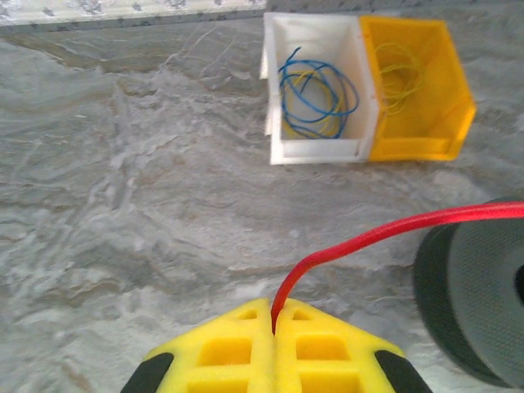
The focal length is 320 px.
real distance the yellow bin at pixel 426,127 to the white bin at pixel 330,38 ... 181 mm.
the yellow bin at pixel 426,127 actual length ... 182 mm.
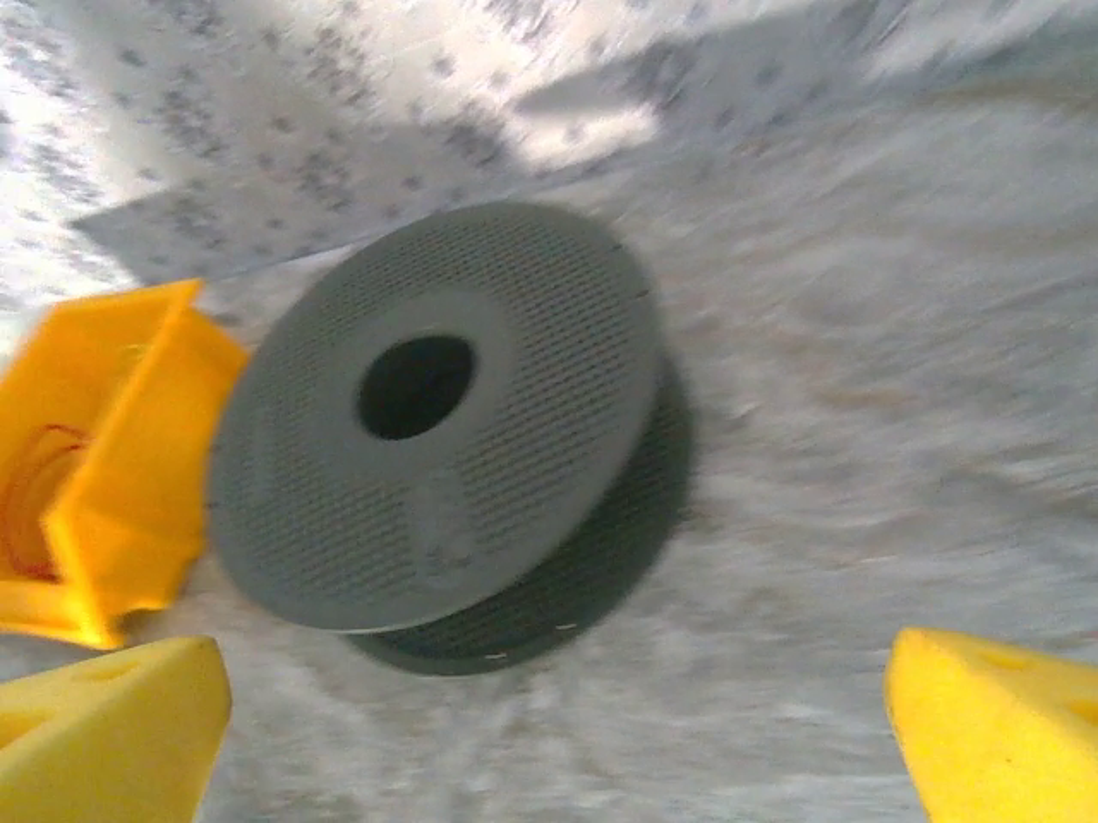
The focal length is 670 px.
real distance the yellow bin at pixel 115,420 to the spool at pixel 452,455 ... 183 mm.
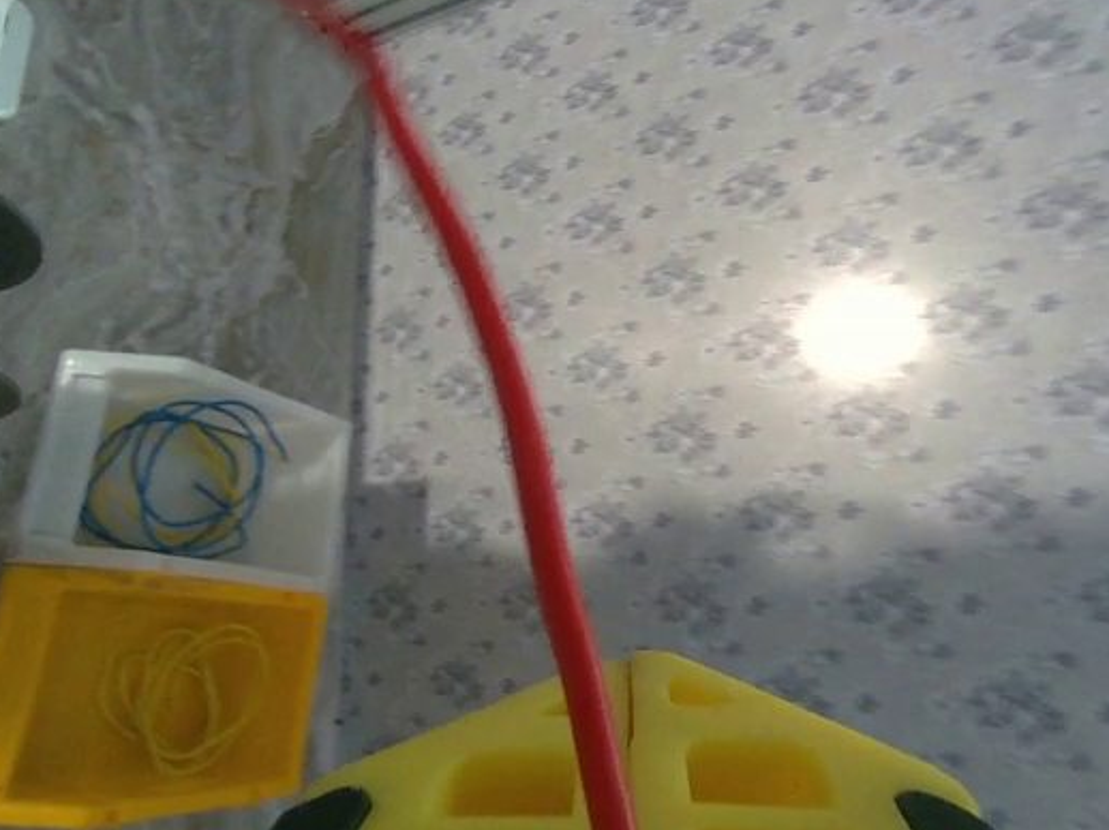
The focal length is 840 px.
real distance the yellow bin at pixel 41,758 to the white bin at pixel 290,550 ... 172 mm.
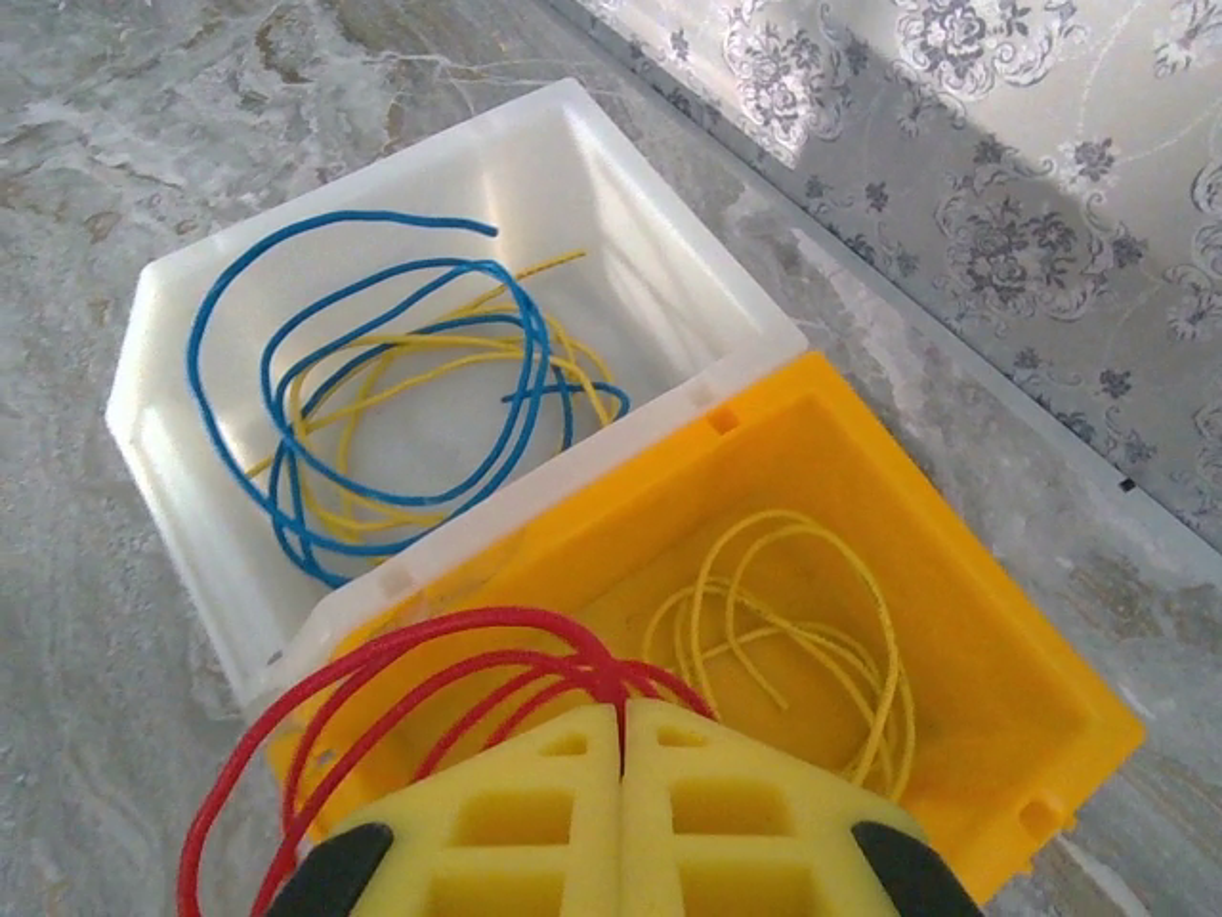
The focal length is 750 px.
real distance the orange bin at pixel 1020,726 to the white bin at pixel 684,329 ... 144 mm.
